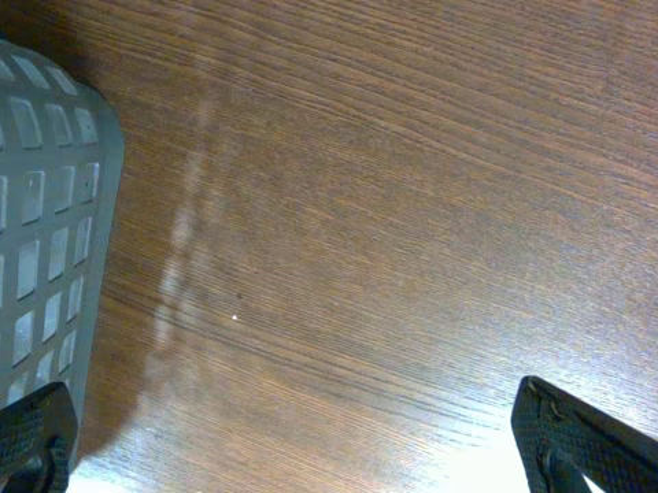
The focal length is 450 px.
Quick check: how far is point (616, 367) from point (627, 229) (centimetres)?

8.3 centimetres

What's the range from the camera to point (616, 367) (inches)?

10.6 inches

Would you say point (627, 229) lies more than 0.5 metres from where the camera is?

No

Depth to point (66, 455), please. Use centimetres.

8.9 centimetres

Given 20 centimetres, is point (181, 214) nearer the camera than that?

No

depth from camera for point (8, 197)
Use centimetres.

16.5 centimetres

